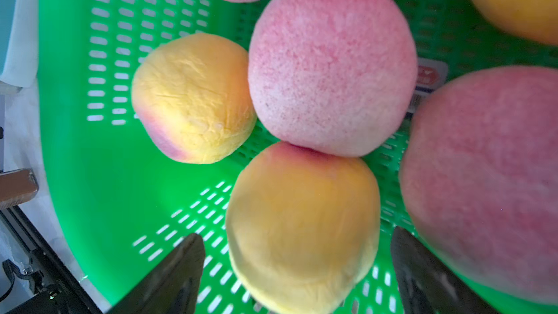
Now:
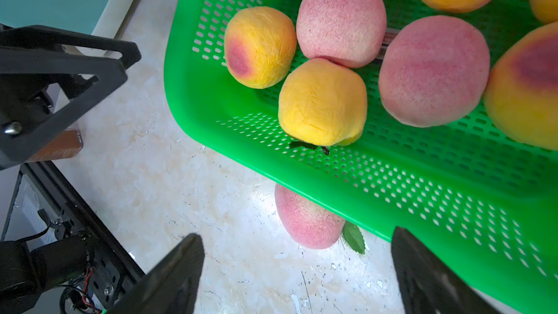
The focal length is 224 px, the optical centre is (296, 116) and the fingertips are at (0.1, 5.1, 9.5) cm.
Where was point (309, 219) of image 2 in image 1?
out of view
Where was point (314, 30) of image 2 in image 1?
[274, 106]
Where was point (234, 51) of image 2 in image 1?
[149, 128]
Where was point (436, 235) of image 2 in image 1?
out of view
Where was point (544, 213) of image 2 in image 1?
out of view
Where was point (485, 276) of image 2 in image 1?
out of view
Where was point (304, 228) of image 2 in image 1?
out of view
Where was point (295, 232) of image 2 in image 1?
out of view
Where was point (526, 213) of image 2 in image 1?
out of view
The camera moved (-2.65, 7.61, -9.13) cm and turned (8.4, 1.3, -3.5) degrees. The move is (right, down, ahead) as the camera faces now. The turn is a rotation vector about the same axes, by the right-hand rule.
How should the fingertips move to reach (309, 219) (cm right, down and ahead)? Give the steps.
Match in image 1: out of view, so can't triangulate
Depth ≈ 18.4 cm
Right of the camera ≈ 1.1 cm
Down from the camera ≈ 7.9 cm
Offset = (right, down, depth) - fingertips = (1.1, 7.9, 18.4) - (0.1, 5.1, 9.5) = (1.0, 2.8, 8.9) cm
Would closing now pinch that exact spot? no
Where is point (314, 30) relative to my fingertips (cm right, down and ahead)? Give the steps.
Match in image 1: (274, 106)
Lens distortion: small
Without the rotation = (274, 106) rotated by (-8.4, -1.3, 3.5) degrees = (268, 137)
Disparity in y = 137 - 30 = 107 px
Pixels from centre = 137 - 116 = 21 px
Depth = (focal length * move down - pixels from centre * move ahead) / disparity = (224 * 7.61 - 21 * (-9.13)) / 107 = (1704.64 - (-191.73)) / 107 = 1896.37 / 107 = 17.7 cm
Right of the camera ≈ 1.4 cm
Down from the camera ≈ -6.4 cm
Offset = (right, down, depth) - fingertips = (1.4, -6.4, 17.7) - (0.1, 5.1, 9.5) = (1.3, -11.5, 8.2) cm
Would closing now pinch that exact spot? no
